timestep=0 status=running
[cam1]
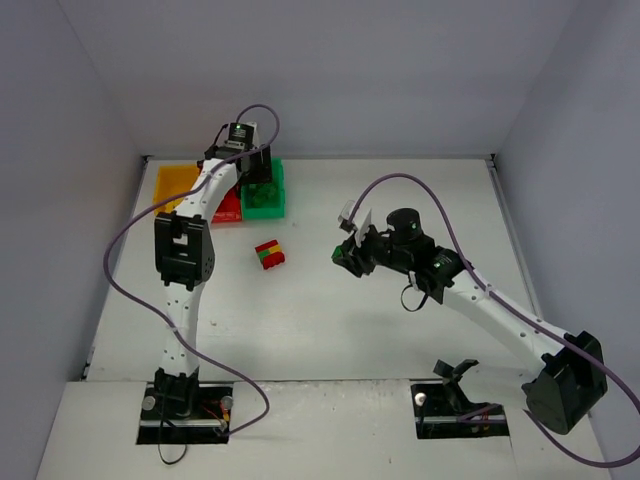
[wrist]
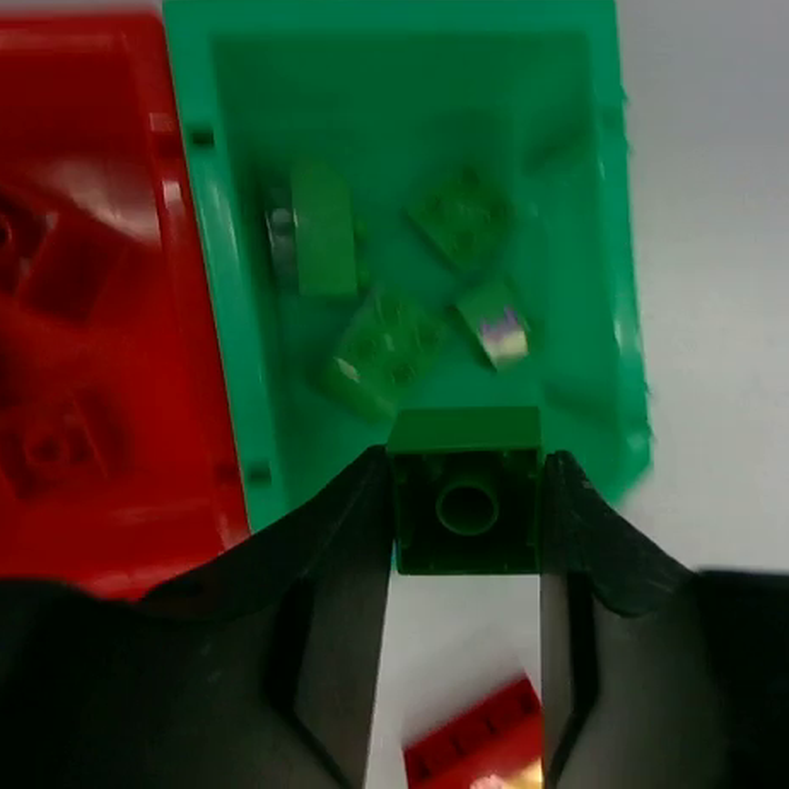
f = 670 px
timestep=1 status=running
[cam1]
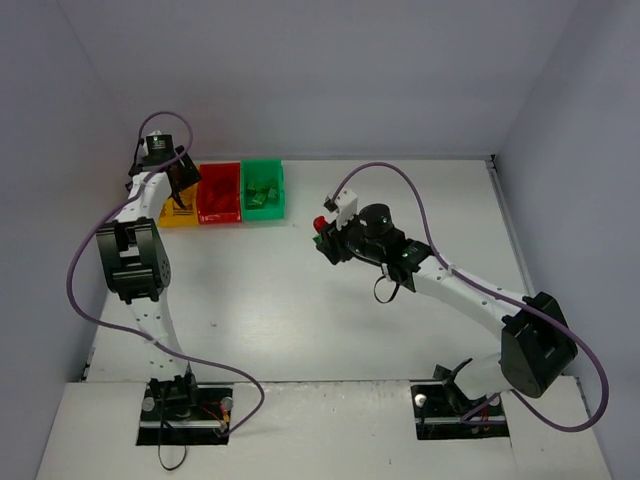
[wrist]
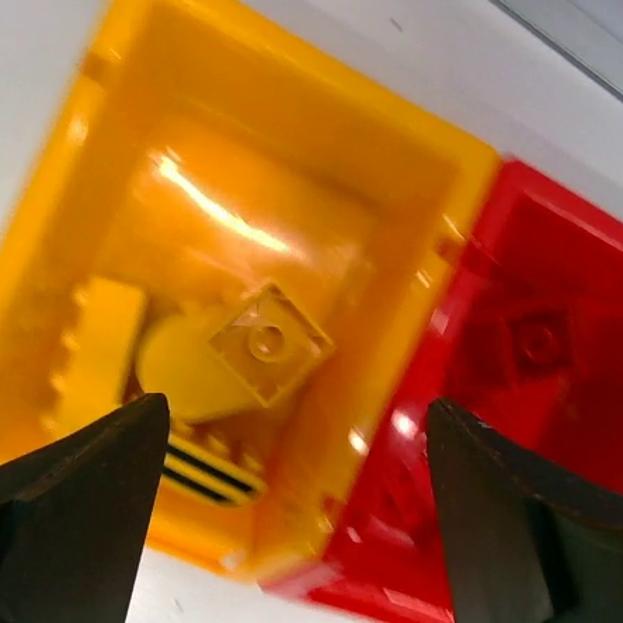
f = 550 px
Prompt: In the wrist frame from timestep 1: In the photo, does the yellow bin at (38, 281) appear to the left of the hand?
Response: Yes

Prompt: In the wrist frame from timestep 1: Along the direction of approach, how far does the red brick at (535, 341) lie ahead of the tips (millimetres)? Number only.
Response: 58

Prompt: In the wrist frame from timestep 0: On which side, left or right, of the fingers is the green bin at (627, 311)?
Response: right

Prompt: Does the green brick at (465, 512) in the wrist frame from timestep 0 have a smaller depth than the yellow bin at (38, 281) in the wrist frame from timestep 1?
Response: Yes

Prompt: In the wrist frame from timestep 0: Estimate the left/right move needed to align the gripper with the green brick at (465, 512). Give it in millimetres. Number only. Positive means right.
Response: +2

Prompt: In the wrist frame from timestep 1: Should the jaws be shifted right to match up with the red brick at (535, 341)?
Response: Yes

